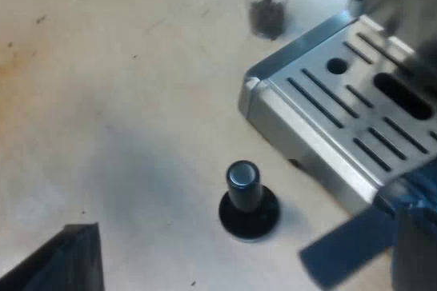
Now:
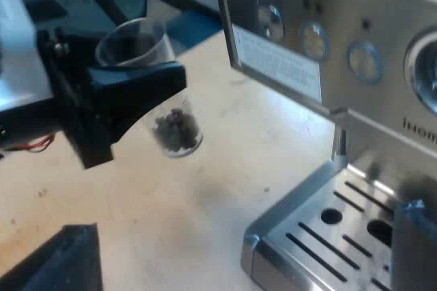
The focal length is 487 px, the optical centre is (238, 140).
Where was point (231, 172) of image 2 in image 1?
[238, 18]
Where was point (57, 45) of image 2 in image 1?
out of view
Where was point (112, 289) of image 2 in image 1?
[108, 118]
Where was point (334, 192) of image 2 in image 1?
[343, 42]
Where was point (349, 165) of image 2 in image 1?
[364, 17]
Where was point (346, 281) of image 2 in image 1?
[343, 127]
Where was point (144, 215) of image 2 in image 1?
[144, 52]
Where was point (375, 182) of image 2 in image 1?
[392, 38]
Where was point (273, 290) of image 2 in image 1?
[268, 133]
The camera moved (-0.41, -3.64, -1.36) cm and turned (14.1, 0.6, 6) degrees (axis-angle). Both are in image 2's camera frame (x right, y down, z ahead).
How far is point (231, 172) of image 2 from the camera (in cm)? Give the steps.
In image 1: (238, 18)
Lens distortion: small
Without the rotation = (238, 18) rotated by (-14.1, -0.6, -6) degrees = (227, 141)
Shift in y = 141 - 172 = -31 px
Pixels from centre = 141 - 140 = 1 px
Depth = (focal length × move down - pixels from centre × move ahead) / shift = (487 × (-3.64) - 1 × (-1.36)) / (-31) = (-1772.68 - (-1.36)) / (-31) = -1771.32 / (-31) = 57.1 cm
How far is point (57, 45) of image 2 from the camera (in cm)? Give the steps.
In image 1: out of view, so can't triangulate
Depth by eye ≈ 35.1 cm
